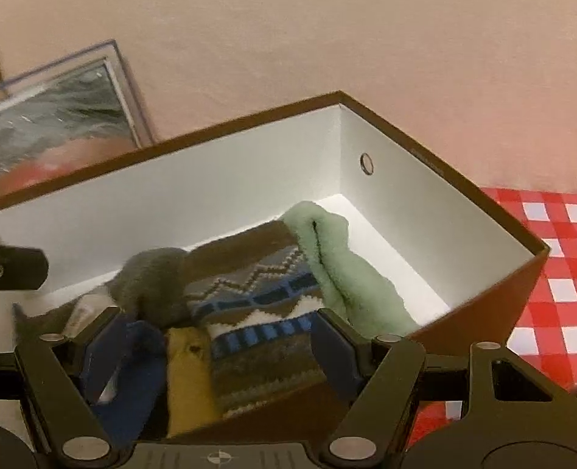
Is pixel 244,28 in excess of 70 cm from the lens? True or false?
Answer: False
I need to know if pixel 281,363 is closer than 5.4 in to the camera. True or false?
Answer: False
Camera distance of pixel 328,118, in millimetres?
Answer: 415
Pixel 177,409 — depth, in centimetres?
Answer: 27.2
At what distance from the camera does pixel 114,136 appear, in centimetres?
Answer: 44.8
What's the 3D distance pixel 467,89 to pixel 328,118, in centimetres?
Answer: 15.1
